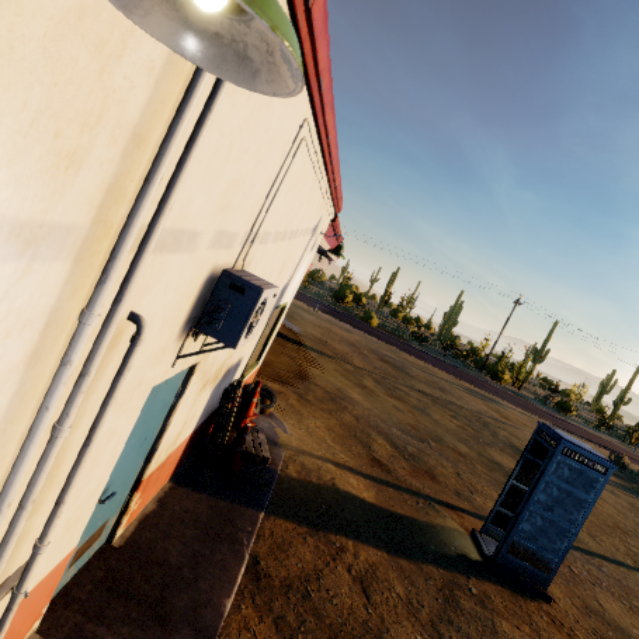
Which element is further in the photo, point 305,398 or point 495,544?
point 305,398

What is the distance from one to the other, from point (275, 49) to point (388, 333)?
41757mm

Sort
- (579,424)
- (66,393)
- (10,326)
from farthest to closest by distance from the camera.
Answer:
(579,424)
(66,393)
(10,326)

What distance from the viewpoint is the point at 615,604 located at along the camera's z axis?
9.98 metres

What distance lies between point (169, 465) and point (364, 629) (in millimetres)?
3009

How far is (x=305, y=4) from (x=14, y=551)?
11.3ft

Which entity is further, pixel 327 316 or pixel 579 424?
pixel 579 424

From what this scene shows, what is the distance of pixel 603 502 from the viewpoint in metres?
17.9

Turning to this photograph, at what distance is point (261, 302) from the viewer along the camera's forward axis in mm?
3940

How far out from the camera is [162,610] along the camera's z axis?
175 inches

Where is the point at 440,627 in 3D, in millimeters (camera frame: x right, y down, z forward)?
(1569, 4032, 6419)

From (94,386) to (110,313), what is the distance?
2.21 ft

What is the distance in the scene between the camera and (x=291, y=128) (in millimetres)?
3560

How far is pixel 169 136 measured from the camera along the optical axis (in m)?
1.67

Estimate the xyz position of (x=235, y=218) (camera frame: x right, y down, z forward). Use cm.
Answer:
(-65, -78, 332)

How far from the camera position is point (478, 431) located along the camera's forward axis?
19.6m

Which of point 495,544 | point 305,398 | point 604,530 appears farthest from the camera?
point 604,530

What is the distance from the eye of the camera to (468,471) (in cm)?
1386

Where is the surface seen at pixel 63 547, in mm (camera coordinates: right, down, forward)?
(-1861, 1630, 3298)

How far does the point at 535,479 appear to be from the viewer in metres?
8.63

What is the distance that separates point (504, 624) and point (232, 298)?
6857 mm

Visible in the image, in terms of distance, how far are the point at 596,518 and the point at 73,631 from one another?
16.3 meters

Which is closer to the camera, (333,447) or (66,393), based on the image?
(66,393)
